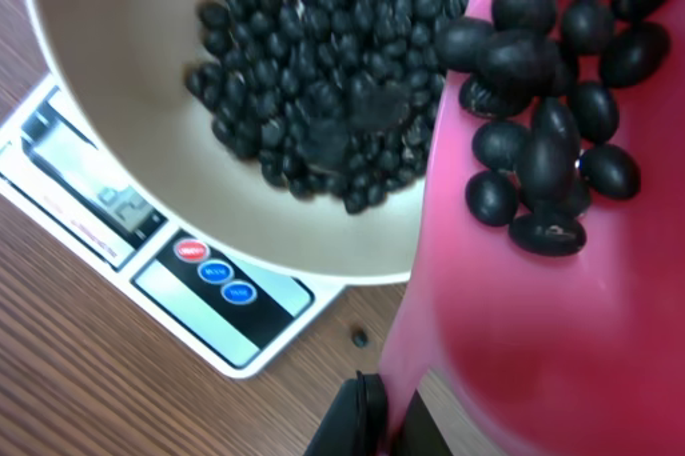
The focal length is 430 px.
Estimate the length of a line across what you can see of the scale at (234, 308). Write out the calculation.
Physical size ≈ 15.4 cm
Edge pixels: (0, 126), (294, 337)
Size in pixels = √((294 - 0)² + (337 - 126)²) = 362 px
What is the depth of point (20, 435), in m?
0.215
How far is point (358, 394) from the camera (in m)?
0.079
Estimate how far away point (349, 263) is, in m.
0.136
